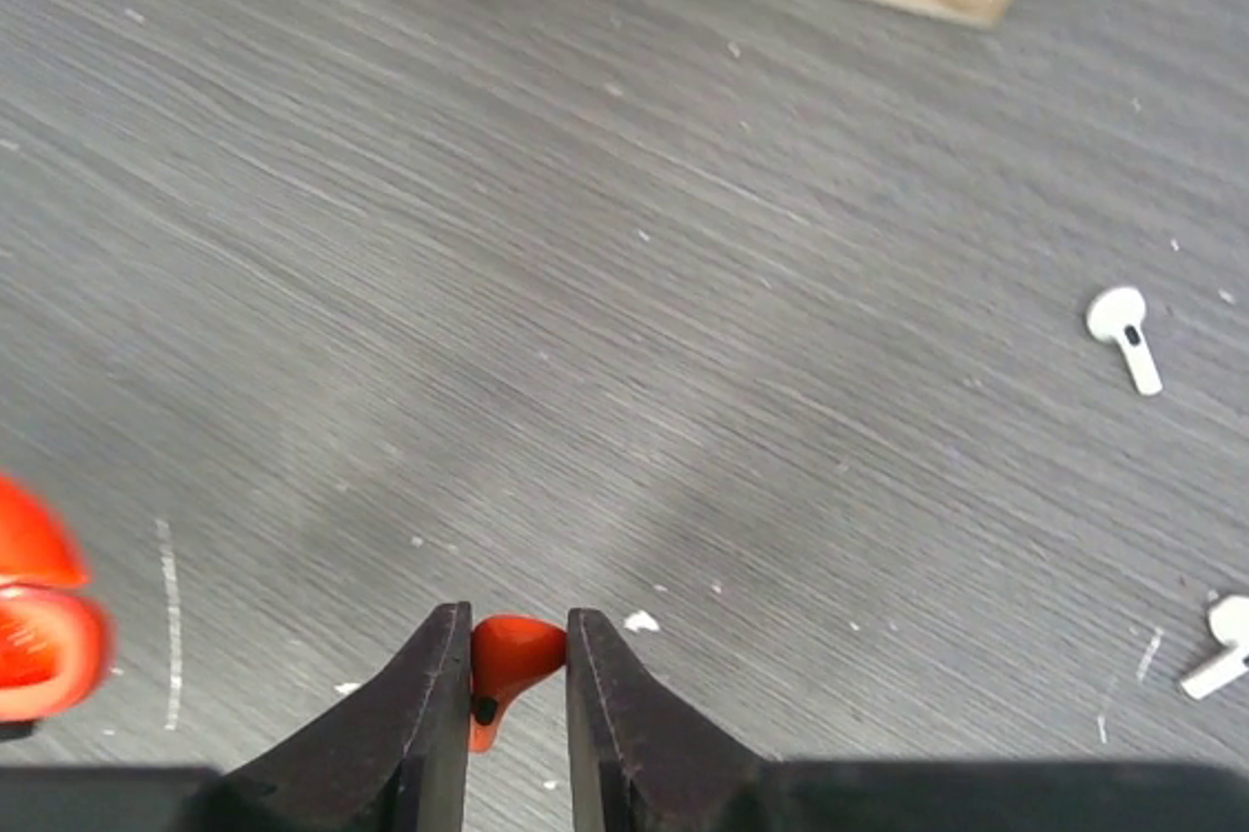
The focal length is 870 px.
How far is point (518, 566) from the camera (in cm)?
29.9
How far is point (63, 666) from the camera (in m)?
0.139
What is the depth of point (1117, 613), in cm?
26.2
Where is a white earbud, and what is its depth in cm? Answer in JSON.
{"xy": [1232, 613], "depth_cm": 25.2}
